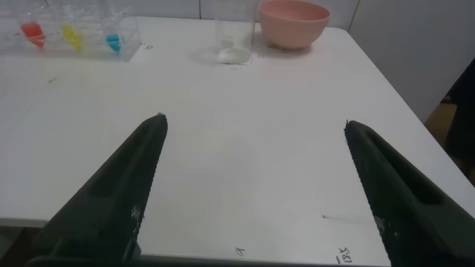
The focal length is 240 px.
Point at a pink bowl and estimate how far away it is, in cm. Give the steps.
Pixel: (292, 32)
Endpoints: (260, 24), (326, 24)
Apparent size = 326 - 260 = 66 px
Actual size ~ 12.7 cm
Distance from the camera = focal length * actual size / apparent size = 240 * 12.7 / 66 = 46.2 cm
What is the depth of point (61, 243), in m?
0.061
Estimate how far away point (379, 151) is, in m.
0.097
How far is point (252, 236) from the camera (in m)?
0.220
